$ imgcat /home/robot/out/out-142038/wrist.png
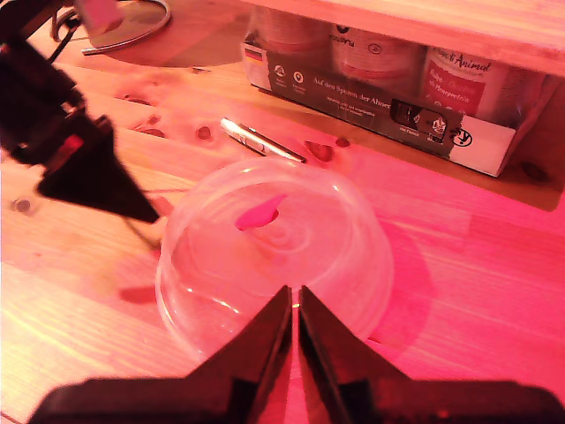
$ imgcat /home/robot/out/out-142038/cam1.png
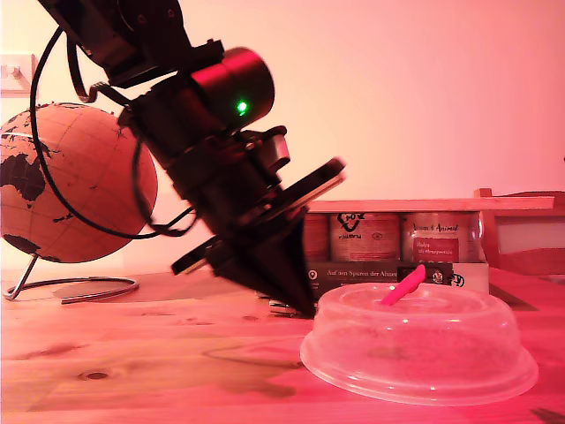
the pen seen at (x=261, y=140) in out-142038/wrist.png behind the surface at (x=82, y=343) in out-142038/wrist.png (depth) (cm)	11.6
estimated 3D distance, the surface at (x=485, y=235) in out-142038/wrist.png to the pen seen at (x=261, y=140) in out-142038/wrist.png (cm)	22.8
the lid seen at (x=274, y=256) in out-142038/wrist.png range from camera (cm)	32.6
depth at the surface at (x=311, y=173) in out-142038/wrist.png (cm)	37.1
